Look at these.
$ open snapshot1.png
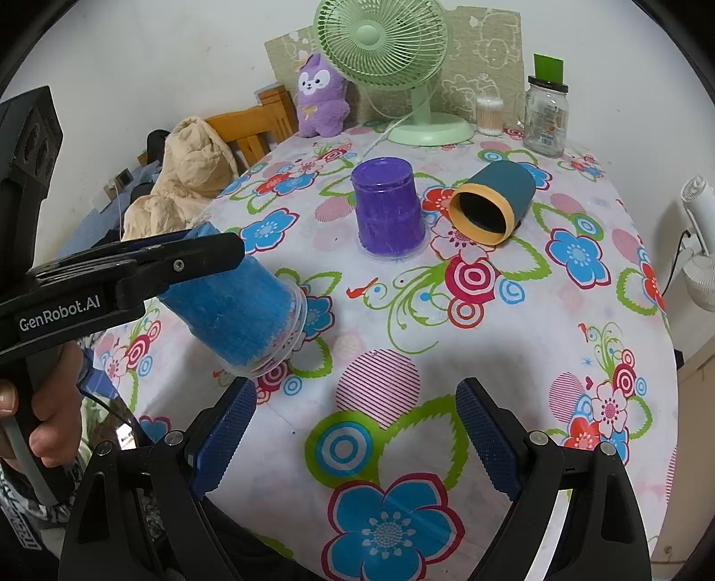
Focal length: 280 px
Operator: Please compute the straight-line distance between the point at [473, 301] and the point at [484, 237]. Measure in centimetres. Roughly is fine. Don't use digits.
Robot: eight centimetres
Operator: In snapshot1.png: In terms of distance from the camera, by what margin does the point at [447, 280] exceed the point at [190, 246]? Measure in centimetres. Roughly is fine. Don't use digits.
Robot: thirteen centimetres
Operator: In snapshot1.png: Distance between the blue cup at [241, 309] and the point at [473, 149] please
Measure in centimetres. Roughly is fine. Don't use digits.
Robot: forty-four centimetres
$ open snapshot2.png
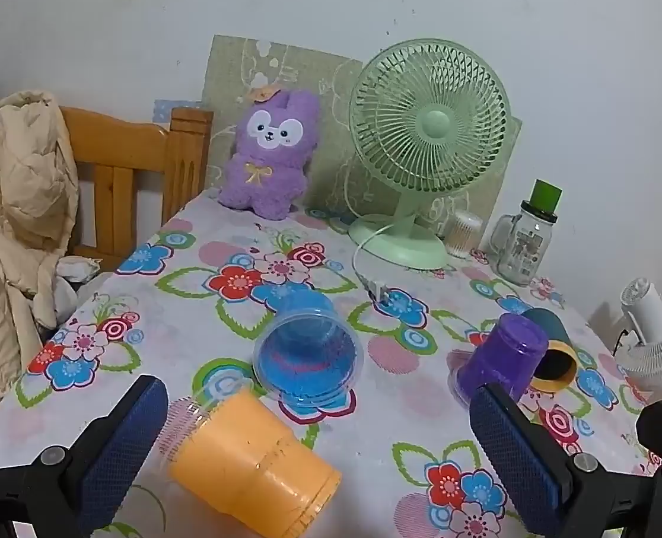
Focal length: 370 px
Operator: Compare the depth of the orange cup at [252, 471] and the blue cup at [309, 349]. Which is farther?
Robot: the blue cup
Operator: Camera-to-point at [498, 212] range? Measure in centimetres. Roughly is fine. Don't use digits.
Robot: sixty-nine centimetres
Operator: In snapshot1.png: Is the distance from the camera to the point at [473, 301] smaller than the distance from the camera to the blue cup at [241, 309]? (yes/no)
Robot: no
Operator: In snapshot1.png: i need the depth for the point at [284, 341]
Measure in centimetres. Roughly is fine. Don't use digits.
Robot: sixteen centimetres
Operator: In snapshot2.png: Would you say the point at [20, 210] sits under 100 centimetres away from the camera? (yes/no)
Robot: yes
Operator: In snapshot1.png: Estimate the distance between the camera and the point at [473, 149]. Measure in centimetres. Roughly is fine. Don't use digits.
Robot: thirty-eight centimetres
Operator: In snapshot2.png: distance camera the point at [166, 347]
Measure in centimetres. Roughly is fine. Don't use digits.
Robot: twenty-eight centimetres
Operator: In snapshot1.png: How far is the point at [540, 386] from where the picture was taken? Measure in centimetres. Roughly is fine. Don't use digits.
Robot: sixteen centimetres
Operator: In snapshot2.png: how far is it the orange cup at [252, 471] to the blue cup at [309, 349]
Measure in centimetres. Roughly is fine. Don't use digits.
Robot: sixteen centimetres
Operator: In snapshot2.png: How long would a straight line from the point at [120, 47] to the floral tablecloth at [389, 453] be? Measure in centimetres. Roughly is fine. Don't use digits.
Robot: seventy-seven centimetres
